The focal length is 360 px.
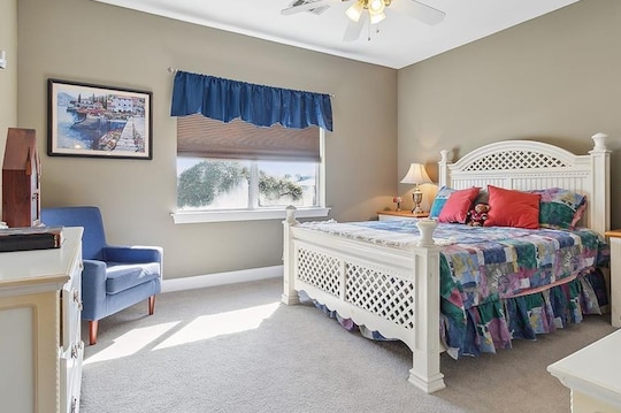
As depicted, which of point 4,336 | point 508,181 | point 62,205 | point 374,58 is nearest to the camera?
point 4,336

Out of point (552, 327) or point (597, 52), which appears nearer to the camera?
point (552, 327)

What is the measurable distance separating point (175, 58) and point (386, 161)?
307cm

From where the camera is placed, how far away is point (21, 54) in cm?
292

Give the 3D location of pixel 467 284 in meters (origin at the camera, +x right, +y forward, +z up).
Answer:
(0.93, 2.22, -0.46)

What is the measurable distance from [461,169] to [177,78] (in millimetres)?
3338

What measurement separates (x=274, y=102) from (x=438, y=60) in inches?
88.4

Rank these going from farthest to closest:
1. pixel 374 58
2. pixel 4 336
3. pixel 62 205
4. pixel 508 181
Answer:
pixel 374 58 → pixel 508 181 → pixel 62 205 → pixel 4 336

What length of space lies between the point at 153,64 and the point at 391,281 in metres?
3.03

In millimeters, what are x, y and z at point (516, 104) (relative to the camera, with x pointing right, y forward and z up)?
(2192, 3967, 1094)

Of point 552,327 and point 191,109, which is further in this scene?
point 191,109

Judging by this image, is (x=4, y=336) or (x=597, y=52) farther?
(x=597, y=52)

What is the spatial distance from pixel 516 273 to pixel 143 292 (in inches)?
107

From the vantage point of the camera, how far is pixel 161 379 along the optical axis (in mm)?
2072

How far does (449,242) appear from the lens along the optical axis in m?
2.49

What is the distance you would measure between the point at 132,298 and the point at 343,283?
160cm

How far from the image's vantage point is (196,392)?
1.95 m

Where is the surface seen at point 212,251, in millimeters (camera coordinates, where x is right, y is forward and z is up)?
(-1071, 3917, -484)

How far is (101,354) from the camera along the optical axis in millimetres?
2334

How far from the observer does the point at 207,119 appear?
384 cm

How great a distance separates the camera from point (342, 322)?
2.86m

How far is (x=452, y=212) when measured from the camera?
12.3ft

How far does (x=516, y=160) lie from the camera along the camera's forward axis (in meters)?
3.88
